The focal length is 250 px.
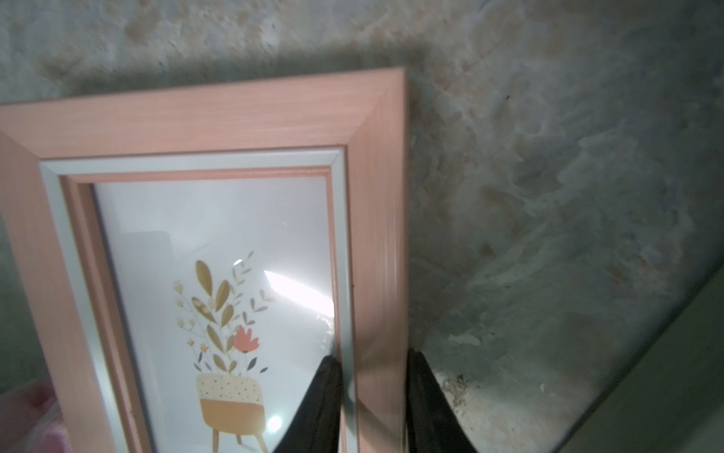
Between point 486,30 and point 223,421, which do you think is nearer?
point 486,30

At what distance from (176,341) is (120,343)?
2.7 cm

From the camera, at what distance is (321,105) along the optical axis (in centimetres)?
7.1

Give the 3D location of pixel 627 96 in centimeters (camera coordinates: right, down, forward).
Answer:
(7.2, -3.3, 6.9)

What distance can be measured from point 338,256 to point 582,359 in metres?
0.088

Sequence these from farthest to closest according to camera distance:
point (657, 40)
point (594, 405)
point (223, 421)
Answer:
1. point (223, 421)
2. point (594, 405)
3. point (657, 40)

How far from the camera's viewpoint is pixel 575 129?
7.3 cm

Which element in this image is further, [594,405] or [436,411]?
[594,405]

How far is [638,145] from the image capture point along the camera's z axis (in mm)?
71

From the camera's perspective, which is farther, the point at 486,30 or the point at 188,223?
the point at 188,223

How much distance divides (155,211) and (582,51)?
5.76 inches

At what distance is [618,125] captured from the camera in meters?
0.071

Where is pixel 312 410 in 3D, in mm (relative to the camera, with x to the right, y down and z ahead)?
(-14, 46, 68)

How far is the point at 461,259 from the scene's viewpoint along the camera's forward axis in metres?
0.085

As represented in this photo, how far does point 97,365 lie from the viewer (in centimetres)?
10.8

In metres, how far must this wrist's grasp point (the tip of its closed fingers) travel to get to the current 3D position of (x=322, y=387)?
0.024

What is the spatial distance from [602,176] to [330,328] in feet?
0.324

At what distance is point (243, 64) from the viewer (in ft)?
0.266

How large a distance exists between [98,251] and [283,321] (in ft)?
0.260

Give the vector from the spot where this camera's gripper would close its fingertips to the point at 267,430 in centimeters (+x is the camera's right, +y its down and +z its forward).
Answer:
(-4.3, 3.3, 1.4)

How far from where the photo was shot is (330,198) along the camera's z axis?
0.080 m

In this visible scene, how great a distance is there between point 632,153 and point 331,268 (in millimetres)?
95

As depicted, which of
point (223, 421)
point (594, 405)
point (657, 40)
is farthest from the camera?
point (223, 421)

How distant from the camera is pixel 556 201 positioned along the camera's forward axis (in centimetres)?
7.7

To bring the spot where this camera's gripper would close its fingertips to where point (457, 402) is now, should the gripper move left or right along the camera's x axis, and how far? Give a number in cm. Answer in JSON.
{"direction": "right", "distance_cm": 3.5}

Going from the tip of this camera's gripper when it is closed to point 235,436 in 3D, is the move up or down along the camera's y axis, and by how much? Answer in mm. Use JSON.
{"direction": "down", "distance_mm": 37}

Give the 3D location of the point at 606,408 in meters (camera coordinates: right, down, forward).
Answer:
(0.081, 0.057, 0.084)
